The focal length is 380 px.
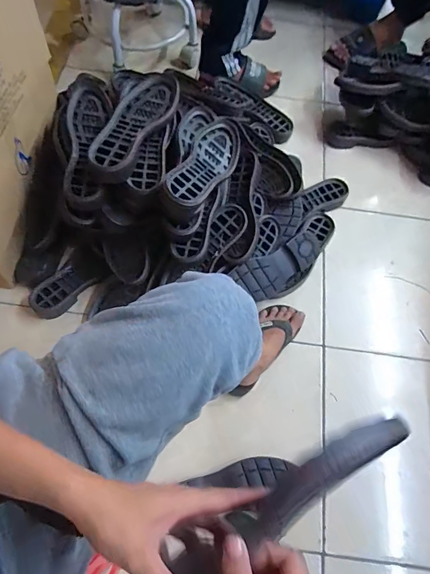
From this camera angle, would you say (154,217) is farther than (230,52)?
No

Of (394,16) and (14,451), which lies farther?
(394,16)

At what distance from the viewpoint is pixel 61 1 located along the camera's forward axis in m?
1.412

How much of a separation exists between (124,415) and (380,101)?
1.176 metres

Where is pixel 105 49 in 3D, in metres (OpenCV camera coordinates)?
(-0.342, -0.728, 1.270)

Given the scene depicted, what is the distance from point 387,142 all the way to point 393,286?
466 millimetres

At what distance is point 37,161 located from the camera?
89.4 centimetres

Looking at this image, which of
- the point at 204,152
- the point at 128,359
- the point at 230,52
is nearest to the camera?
the point at 128,359

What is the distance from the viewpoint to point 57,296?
2.728ft

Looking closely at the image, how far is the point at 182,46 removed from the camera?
125.2cm

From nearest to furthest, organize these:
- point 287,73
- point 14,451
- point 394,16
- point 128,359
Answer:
point 14,451, point 128,359, point 394,16, point 287,73

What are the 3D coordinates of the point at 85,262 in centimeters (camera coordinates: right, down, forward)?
(-28.2, -4.9, 83.6)

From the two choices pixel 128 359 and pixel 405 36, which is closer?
pixel 128 359

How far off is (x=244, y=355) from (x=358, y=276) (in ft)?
2.259

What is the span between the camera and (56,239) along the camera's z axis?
0.827 m

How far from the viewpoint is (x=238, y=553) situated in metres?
0.236

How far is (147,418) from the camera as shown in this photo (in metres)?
0.342

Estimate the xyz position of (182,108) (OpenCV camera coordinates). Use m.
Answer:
(-0.074, -0.400, 0.916)

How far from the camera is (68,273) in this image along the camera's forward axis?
838 millimetres

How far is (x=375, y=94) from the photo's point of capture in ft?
3.803

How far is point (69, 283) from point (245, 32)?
831 mm

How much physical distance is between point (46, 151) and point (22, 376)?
72.3 centimetres

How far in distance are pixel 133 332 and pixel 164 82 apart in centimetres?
63.5
